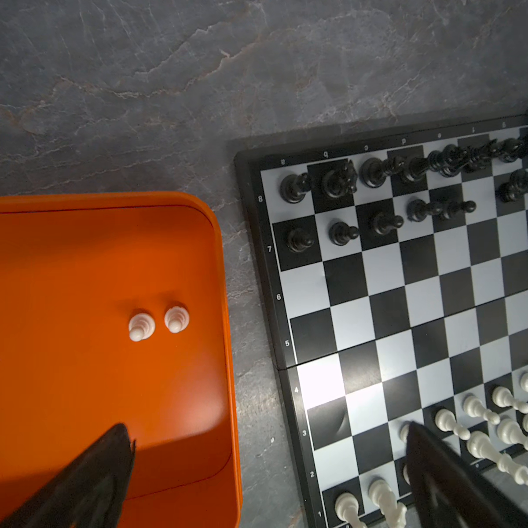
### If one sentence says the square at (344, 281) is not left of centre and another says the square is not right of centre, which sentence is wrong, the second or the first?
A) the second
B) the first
A) the second

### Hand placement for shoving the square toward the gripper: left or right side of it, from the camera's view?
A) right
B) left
A) right

